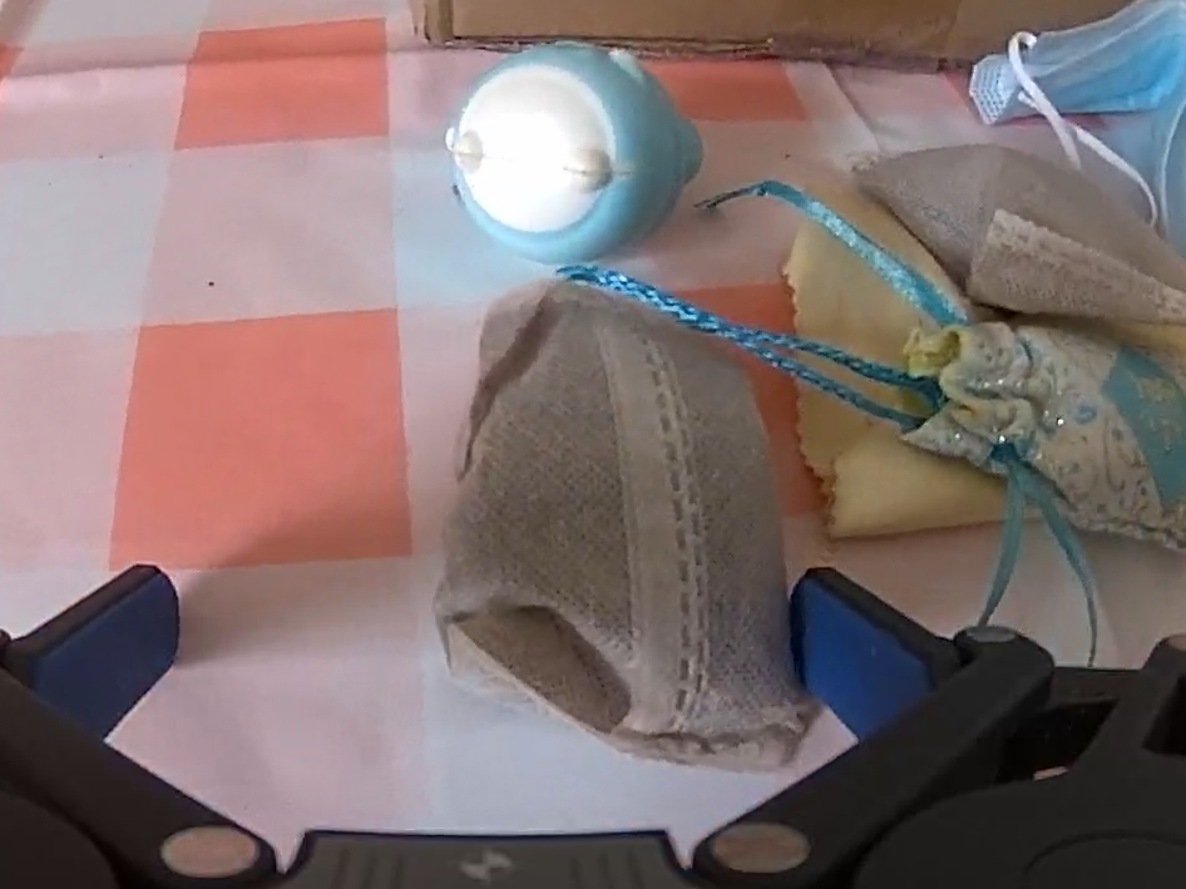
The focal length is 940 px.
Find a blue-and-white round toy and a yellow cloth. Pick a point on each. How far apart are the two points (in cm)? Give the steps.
Blue-and-white round toy: at (559, 154), depth ≈ 16.8 cm
Yellow cloth: at (873, 468), depth ≈ 15.6 cm
Offset in the image plane ≈ 7.9 cm
Depth offset = 16.8 - 15.6 = 1.2 cm
Distance = √(offset in the image plane² + depth offset²) = √(7.9² + 1.2²) = 8.0 cm
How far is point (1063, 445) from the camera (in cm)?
14.3
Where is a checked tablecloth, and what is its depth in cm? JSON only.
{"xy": [196, 142], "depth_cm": 22.4}
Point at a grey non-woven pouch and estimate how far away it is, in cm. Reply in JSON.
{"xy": [612, 543], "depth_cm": 13.1}
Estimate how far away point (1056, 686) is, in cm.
8.0
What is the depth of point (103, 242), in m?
0.202
